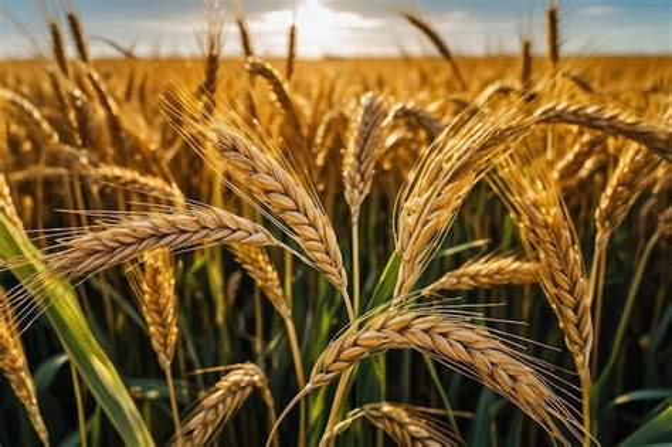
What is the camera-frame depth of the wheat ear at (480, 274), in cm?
42.8
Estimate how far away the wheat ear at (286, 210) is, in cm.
26.9
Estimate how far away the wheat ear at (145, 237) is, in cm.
26.2
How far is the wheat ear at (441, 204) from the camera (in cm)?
27.1
